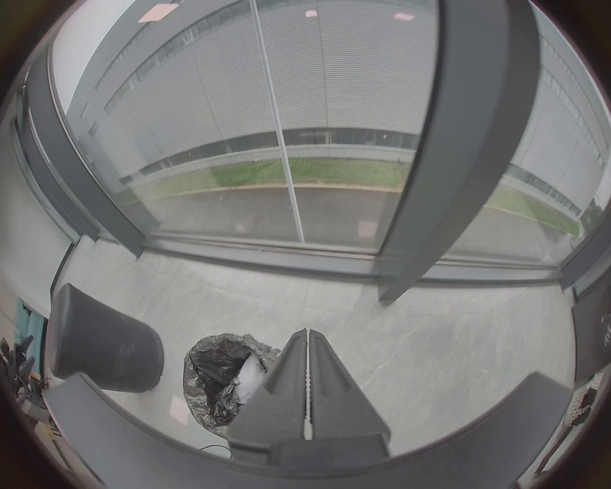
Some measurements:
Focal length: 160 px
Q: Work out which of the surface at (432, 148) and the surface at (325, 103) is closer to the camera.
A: surface at (432, 148)
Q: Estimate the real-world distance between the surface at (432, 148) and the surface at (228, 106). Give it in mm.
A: 417
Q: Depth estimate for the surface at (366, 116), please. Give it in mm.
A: 259
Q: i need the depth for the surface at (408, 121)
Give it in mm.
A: 243
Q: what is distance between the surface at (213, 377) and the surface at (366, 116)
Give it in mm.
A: 676
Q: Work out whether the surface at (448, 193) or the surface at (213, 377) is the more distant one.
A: surface at (213, 377)
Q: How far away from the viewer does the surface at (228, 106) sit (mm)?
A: 275
